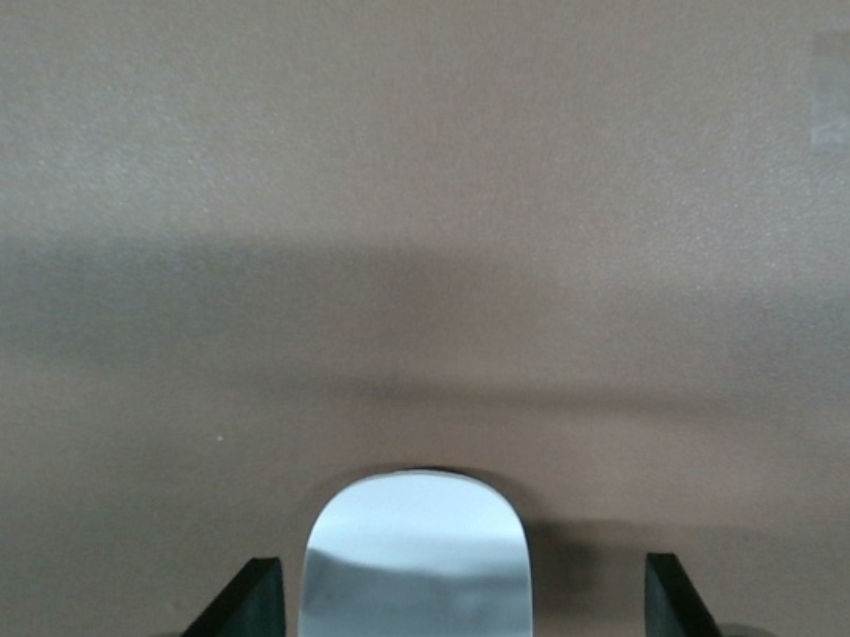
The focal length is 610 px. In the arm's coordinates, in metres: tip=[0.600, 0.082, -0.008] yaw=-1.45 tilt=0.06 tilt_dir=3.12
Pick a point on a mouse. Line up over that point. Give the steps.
Mouse: at (414, 584)
Spot straight below the gripper: (467, 567)
Offset right in the image ≈ -0.012 m
Offset up in the image ≈ 0.003 m
Image right, in the arm's axes = (cos(yaw), sin(yaw)) = (cos(-1.45), sin(-1.45)) = (0.121, -0.993)
Image up, in the arm's axes = (-sin(yaw), cos(yaw)) = (0.993, 0.121)
Move = offset right × image right + offset up × image up = -0.012 × (0.121, -0.993) + 0.003 × (0.993, 0.121) = (0.002, 0.012) m
Goal = tip + move = (0.600, 0.082) + (0.002, 0.012) = (0.602, 0.094) m
Length of the move = √(0.002² + 0.012²) = 0.012 m
Lined up before moving (within 0.02 m)? 0.012 < 0.02, so yes
